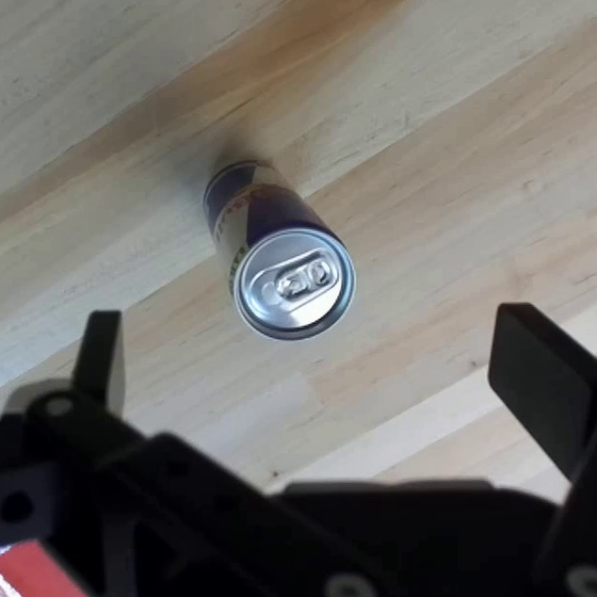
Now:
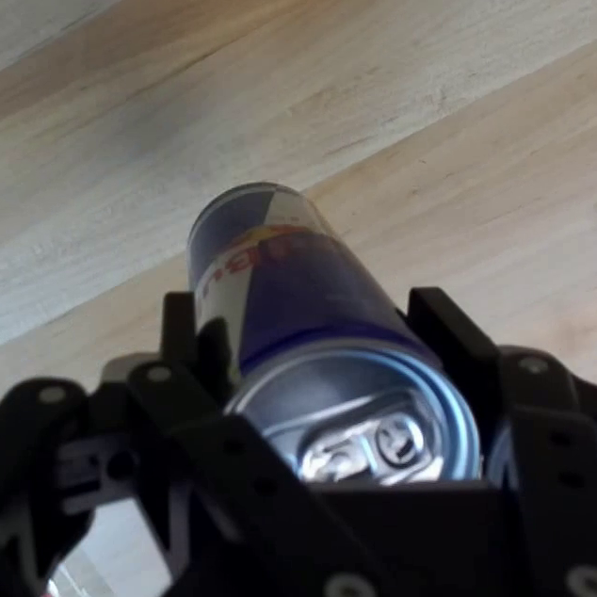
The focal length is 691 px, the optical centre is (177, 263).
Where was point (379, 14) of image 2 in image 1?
[358, 67]
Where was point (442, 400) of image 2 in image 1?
moved
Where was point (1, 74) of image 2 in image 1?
[102, 130]
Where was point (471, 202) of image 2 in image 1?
[434, 190]
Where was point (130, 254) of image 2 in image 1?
[196, 247]
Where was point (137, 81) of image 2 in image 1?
[195, 126]
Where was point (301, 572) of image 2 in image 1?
on the gripper
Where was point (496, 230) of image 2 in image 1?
[455, 208]
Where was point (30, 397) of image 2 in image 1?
on the gripper
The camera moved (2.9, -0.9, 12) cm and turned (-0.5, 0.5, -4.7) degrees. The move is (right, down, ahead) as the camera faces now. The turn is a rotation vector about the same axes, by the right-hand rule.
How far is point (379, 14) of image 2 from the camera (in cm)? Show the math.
In image 1: (358, 67)
Lens distortion: small
Without the rotation = (358, 67) rotated by (0.5, -0.5, 4.7) degrees = (368, 76)
Parallax in y = 76 - 14 = 62 px
Pixels from centre = 76 - 263 = -187 px
Depth = (focal length · move down - pixels from centre · move ahead) / parallax = (691 · (-0.9) - (-187) · 12) / 62 = (-621.9 - (-2244)) / 62 = 1622.1 / 62 = 26.2 cm
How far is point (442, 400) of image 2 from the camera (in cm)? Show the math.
In image 1: it moved, so can't triangulate
Estimated depth ≈ 12.4 cm
